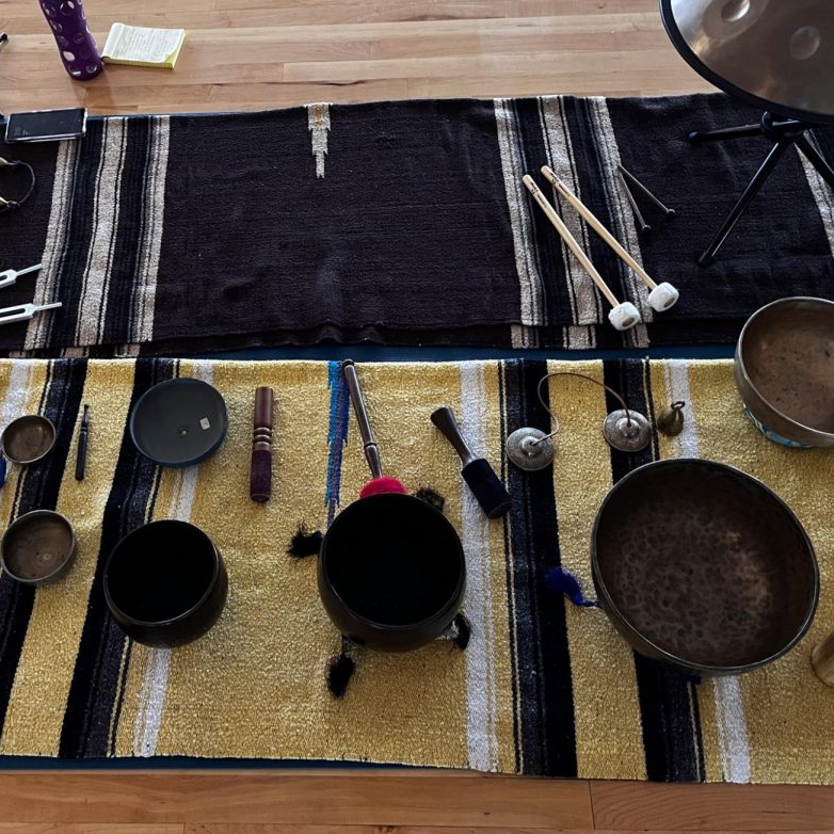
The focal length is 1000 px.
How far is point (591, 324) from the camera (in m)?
1.548
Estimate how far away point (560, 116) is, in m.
1.821
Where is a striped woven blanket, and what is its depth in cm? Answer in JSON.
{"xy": [338, 228], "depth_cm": 169.5}
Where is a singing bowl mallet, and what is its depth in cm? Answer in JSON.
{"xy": [618, 307], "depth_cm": 149.8}
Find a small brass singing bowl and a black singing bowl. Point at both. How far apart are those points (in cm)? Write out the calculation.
Small brass singing bowl: at (817, 373), depth ≈ 139.7 cm
Black singing bowl: at (702, 566), depth ≈ 124.6 cm
Difference across the image ≈ 32.2 cm
Depth difference = 139.7 − 124.6 = 15.1 cm
Straight-line distance = √(difference across the image² + depth difference²) = √(32.2² + 15.1²) = 35.6 cm
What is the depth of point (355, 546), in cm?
121.7
